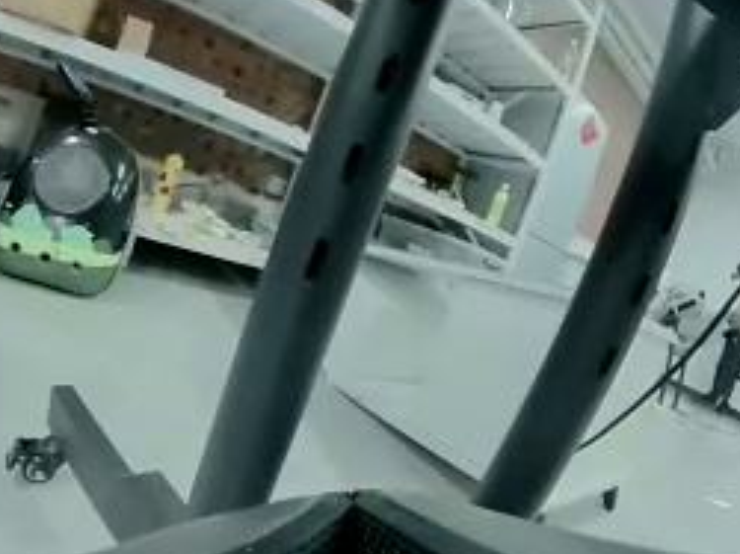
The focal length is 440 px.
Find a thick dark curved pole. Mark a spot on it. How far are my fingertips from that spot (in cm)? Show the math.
Where the fingertips would meet: pixel (371, 479), depth: about 11.0 cm
Thick dark curved pole: pixel (365, 119), depth: about 21.4 cm
Forward = object depth - fingertip depth = 21.4 - 11.0 = 10.4 cm
Right of the fingertips: about 0.4 cm
Down from the fingertips: about -13.0 cm
Distance = sqrt(forward^2 + right^2 + down^2) = sqrt(10.4^2 + 0.4^2 + (-13.0)^2) = 16.7 cm
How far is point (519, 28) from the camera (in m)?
2.39
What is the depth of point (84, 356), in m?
0.76
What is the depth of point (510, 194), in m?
2.35
